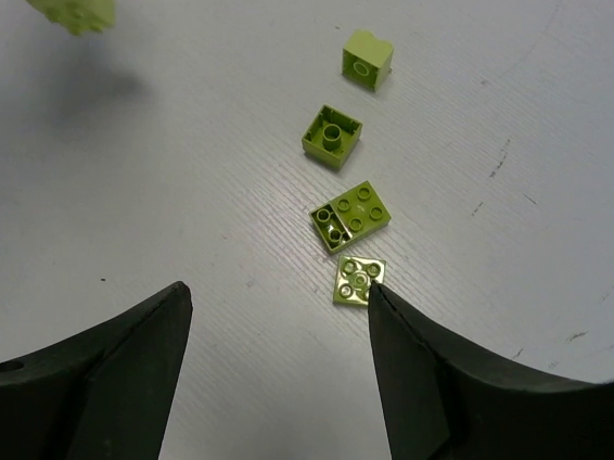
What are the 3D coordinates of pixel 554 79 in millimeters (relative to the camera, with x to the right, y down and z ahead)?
(189, -115, 331)

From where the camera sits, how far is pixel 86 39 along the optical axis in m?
0.36

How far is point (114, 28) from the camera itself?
1.181 ft

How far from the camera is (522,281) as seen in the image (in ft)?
0.97

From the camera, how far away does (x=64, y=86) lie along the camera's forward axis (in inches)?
13.75

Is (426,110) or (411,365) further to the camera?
(426,110)

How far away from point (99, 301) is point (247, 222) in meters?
0.12

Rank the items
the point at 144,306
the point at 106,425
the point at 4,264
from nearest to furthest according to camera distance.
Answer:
the point at 106,425, the point at 144,306, the point at 4,264

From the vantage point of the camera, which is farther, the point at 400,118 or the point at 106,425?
the point at 400,118

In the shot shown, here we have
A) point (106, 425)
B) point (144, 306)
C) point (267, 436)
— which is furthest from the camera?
point (267, 436)

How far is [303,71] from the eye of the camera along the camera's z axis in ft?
1.12

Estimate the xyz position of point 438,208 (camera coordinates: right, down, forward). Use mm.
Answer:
(95, -15, 311)

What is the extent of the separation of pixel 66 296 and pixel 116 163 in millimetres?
109

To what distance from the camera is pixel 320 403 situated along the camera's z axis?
0.28 m

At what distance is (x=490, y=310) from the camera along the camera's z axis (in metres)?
0.29

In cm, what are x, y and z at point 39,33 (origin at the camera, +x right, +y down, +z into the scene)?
(-23.0, -17.0, 36.3)

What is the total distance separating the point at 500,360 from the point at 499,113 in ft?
0.95

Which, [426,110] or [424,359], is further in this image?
[426,110]

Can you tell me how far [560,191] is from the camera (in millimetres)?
310

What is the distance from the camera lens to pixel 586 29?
0.34 metres

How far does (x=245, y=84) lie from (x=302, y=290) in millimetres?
170

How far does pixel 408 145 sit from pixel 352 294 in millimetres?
121

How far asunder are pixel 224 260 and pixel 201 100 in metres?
0.13
